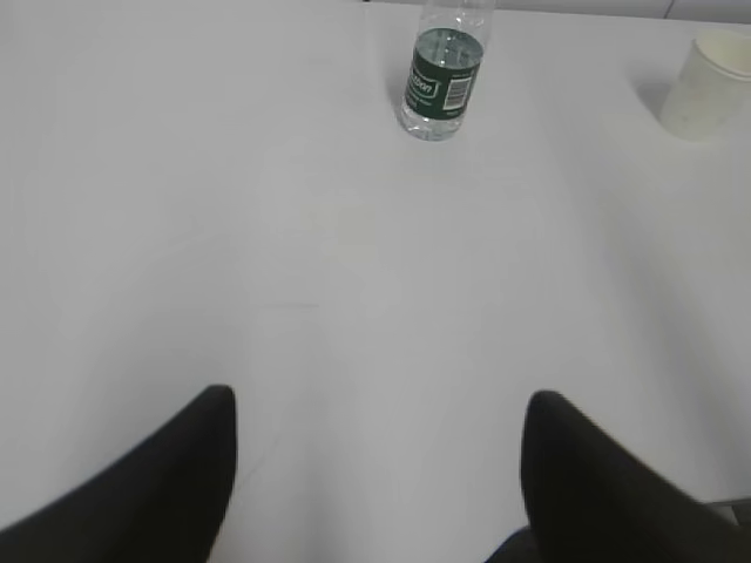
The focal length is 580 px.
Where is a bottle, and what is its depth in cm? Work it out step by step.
Pixel: (445, 74)
Endpoints: (411, 58), (476, 74)
Span in the image = √((476 - 411)² + (74 - 58)²) = 67 px
True span ≈ 5.6 cm
Distance = focal length · true span / span in the image = 580 · 5.6 / 67 = 48.5 cm
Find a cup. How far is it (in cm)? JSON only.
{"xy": [708, 83], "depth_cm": 53.0}
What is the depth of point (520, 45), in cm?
64.2
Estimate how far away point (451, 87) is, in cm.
48.6
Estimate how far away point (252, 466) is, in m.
0.334
